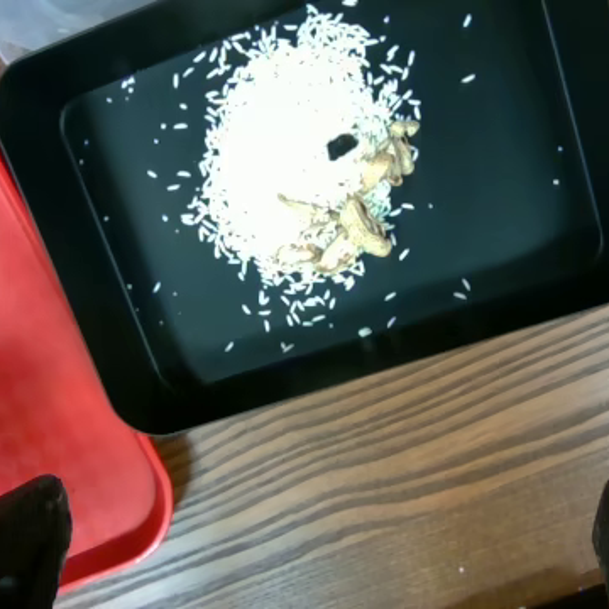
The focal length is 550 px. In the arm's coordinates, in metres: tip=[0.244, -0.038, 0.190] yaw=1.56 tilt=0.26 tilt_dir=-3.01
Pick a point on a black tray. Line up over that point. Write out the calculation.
Black tray: pixel (530, 183)
Where the gripper would land: (347, 306)
Gap right in the picture ≈ 0.090 m
Gap up in the picture ≈ 0.064 m
Picture right, in the arm's axes = (cos(yaw), sin(yaw)) = (cos(1.56), sin(1.56)) = (0.011, 1.000)
Picture up, in the arm's axes = (-sin(yaw), cos(yaw)) = (-1.000, 0.011)
Move = gap right × picture right + gap up × picture up = 0.090 × (0.011, 1.000) + 0.064 × (-1.000, 0.011) = (-0.063, 0.091) m
New position = tip + move = (0.244, -0.038) + (-0.063, 0.091) = (0.181, 0.053) m
Length of the move = √((-0.063)² + 0.091²) = 0.111 m
Already lined up (within 0.02 m)? 0.111 ≥ 0.02, so no
